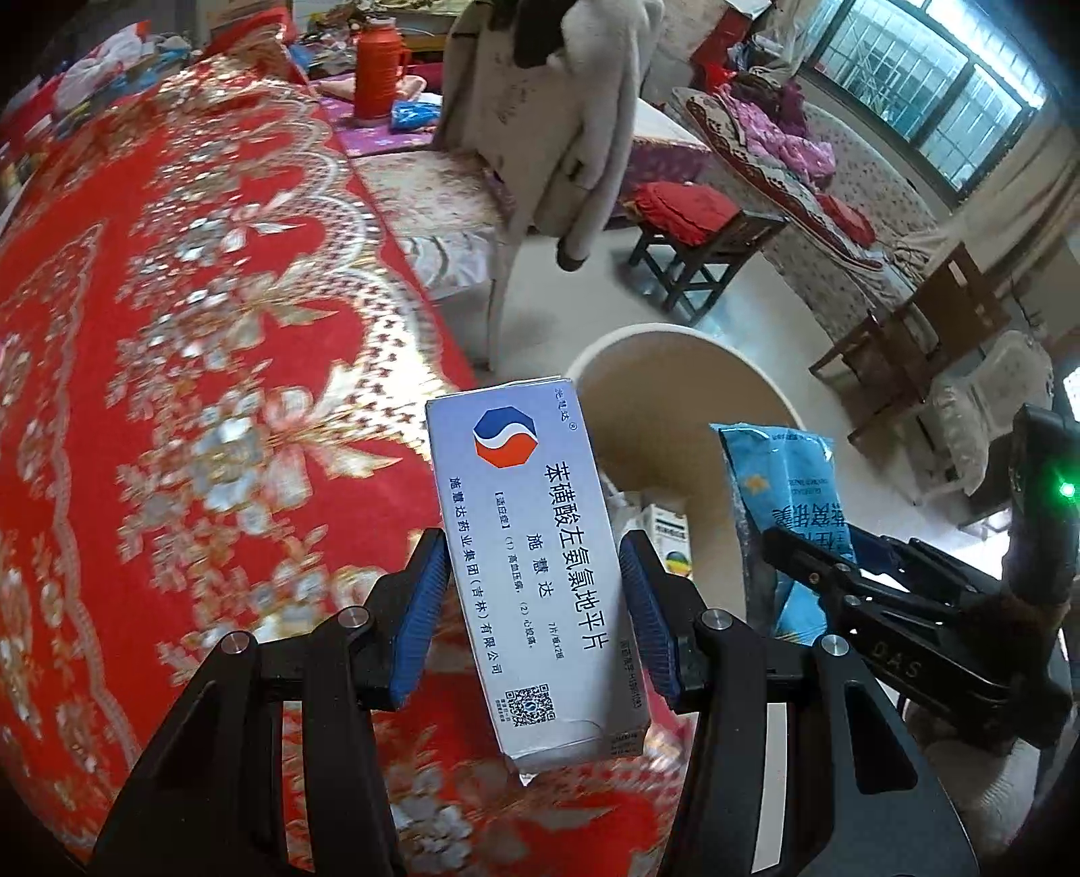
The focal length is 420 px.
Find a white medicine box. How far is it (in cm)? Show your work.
Pixel: (534, 560)
Edges: (458, 595), (617, 557)
Size in pixels = sqrt((617 - 458)^2 + (595 - 557)^2) = 163 px
Actual size: about 4.5 cm
Depth = focal length * actual size / size in pixels = 420 * 4.5 / 163 = 11.6 cm
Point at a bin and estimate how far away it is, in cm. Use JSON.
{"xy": [682, 378], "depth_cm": 38.5}
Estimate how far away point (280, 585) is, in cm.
15.5
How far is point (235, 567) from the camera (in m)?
0.152
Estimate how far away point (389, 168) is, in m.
0.706
